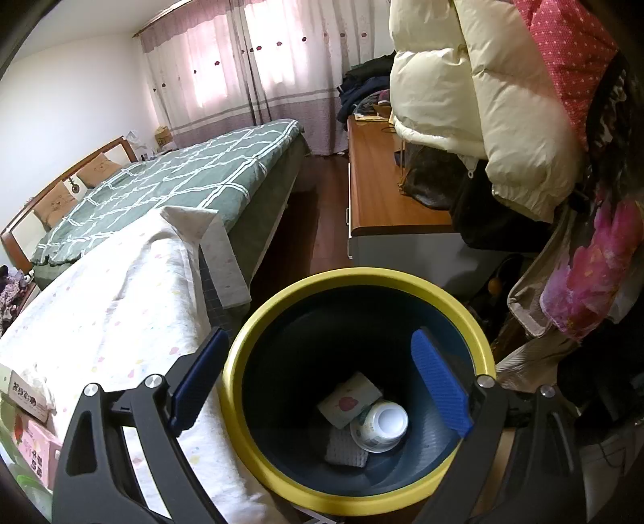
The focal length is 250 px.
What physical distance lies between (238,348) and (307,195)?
2023mm

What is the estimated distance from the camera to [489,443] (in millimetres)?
40

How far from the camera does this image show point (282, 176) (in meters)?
1.404

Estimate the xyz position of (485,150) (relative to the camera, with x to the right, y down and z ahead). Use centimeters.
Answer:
(17.4, -11.8, 19.5)

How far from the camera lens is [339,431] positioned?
0.326m

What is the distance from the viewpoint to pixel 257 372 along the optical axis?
0.225 meters

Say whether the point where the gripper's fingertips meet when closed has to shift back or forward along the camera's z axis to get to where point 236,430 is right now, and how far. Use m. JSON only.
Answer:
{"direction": "forward", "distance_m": 0.021}

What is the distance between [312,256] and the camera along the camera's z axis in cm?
151.4

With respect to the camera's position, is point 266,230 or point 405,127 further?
point 266,230

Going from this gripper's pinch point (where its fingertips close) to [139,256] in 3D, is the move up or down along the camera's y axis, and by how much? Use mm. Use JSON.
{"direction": "up", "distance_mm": 46}

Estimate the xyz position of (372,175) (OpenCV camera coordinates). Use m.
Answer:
(0.174, -0.288, 0.754)

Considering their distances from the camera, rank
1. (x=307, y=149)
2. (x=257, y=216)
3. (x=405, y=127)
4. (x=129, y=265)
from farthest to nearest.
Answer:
(x=307, y=149) > (x=257, y=216) > (x=405, y=127) > (x=129, y=265)

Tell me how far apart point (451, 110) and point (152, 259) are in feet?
1.234

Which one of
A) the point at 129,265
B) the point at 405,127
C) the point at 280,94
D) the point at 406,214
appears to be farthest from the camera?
the point at 280,94

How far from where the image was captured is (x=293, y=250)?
1574mm

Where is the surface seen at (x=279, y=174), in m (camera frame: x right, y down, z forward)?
(-0.228, -0.518, 1.355)

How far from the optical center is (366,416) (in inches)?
12.24

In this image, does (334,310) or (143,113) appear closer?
(334,310)

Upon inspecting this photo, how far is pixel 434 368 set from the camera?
0.084 metres

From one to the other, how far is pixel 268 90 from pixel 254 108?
27.3cm

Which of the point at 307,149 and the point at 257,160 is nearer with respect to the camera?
the point at 257,160

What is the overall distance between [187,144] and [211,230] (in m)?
3.139

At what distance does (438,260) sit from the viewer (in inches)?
22.42

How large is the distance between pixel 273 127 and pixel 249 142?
14.62 inches

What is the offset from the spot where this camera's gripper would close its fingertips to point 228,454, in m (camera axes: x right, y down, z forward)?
(-0.055, 0.077, -0.021)

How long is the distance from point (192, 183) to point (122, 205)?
613 mm

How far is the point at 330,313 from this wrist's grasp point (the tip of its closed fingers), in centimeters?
15.2
